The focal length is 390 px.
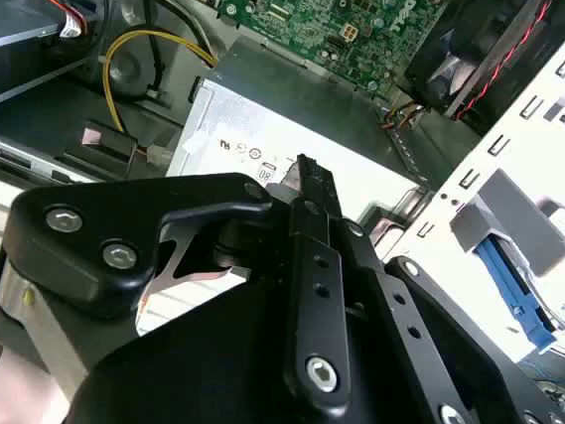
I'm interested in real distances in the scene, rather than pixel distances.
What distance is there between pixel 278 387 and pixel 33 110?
0.282m

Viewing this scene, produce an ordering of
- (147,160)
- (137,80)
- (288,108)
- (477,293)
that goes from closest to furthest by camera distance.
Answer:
(288,108)
(147,160)
(137,80)
(477,293)

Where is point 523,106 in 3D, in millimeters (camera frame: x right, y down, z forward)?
(114, -50, 184)

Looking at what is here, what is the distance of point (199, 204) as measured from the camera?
0.318 ft

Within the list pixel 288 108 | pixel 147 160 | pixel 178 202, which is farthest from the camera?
pixel 147 160

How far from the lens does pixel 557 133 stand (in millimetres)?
361

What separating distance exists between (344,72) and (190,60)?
132 millimetres

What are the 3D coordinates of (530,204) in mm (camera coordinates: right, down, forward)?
(205, -7, 323)

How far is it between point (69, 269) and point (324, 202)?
0.273 feet

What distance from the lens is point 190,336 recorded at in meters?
0.068

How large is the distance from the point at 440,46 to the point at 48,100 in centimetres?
27.6

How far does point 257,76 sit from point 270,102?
4.0 cm

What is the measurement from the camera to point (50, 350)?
7.1cm

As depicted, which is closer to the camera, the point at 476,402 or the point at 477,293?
the point at 476,402

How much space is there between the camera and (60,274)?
68 mm

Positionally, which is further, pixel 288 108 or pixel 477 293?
pixel 477 293

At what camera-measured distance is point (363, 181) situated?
8.85 inches

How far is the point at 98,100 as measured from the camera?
319 millimetres

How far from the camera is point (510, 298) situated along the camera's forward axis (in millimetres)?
328

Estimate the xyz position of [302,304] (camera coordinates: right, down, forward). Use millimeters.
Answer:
(4, 17, 75)

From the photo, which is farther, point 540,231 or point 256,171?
point 540,231

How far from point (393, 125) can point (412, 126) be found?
1.92 inches

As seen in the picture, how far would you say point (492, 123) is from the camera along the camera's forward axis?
0.195m
